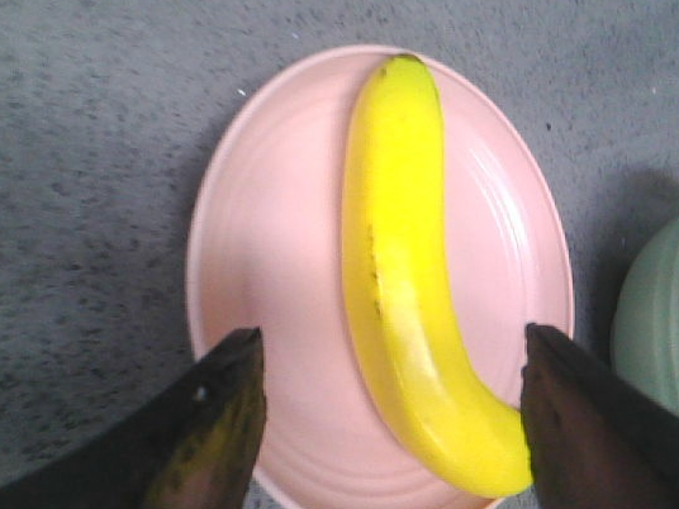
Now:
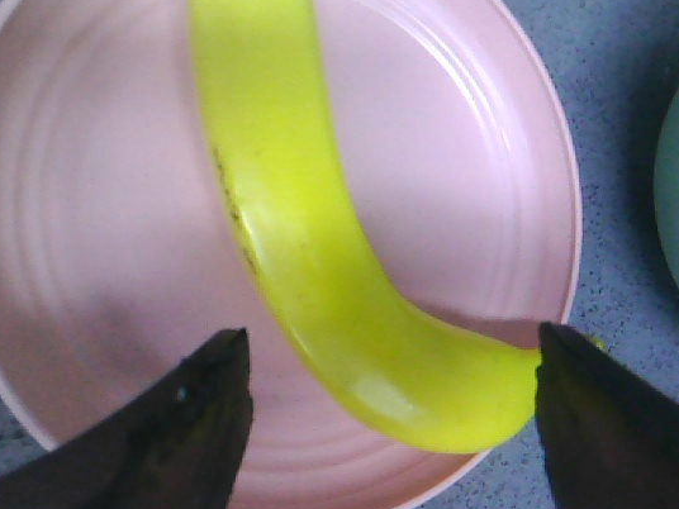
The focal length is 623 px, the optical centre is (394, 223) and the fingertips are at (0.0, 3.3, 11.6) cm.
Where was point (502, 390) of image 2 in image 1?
[513, 448]
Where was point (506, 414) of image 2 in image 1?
[512, 472]
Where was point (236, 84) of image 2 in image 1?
[390, 183]
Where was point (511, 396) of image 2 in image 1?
[518, 455]
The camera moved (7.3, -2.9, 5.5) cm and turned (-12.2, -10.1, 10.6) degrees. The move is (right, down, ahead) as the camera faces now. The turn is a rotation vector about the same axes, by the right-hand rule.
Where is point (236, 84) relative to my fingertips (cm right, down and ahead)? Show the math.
Match in image 1: (390, 183)
Lens distortion: small
Without the rotation = (390, 183) rotated by (12.2, 10.1, -10.6) degrees = (482, 36)
Parallax in x = 482 - 236 = 246 px
Pixels from centre = 482 - 394 = 88 px
Depth = (focal length * move right - pixels from centre * move ahead) / parallax = (623 * 7.3 - 88 * 5.5) / 246 = (4547.9 - 484) / 246 = 4063.9 / 246 = 16.5 cm
Right of the camera = (x - centre x) * depth / focal length = (236 - 394) * 16.5 / 623 = -4.2 cm
Down from the camera = (y - centre y) * depth / focal length = (84 - 223) * 16.5 / 623 = -3.7 cm
From the fingertips = (right, down, depth) - fingertips = (-4.2, -3.7, 16.5) - (0.0, 3.3, 11.6) = (-4.2, -7.0, 4.9) cm
Between the fingers? no
